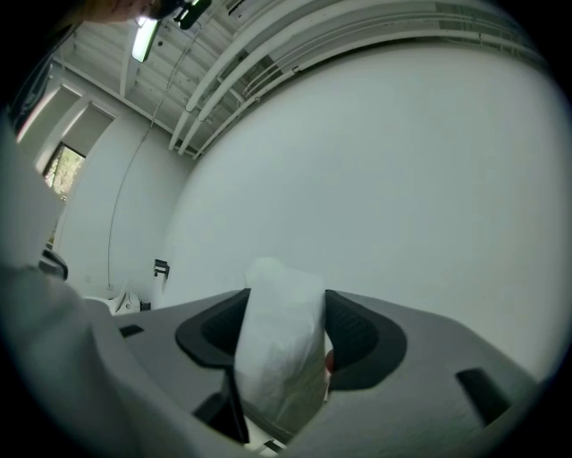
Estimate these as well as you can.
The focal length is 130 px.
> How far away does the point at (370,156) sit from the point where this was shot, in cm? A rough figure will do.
22cm
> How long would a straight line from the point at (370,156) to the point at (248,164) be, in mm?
456mm
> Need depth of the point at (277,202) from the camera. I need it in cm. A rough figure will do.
32cm
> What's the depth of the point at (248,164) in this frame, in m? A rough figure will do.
0.52m
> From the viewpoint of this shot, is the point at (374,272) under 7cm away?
no
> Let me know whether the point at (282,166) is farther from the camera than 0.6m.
no
